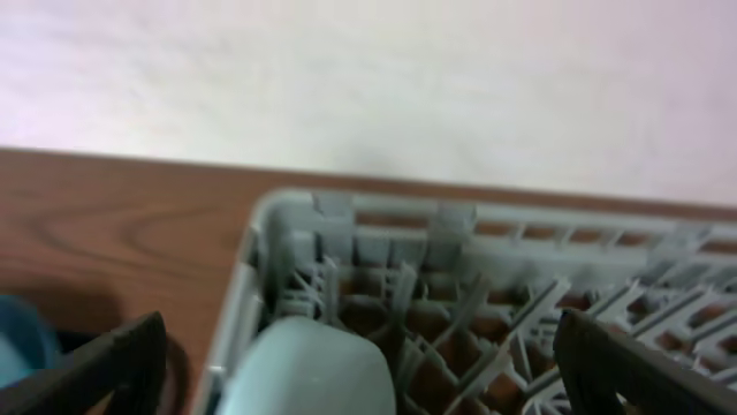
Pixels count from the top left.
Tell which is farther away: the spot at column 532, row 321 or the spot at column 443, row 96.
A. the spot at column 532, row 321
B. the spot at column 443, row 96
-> B
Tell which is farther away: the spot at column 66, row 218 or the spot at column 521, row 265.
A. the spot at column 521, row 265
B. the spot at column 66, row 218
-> B
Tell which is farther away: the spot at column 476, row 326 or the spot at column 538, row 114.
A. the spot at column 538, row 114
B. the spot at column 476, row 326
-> A
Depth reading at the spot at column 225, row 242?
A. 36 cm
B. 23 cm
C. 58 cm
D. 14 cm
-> A
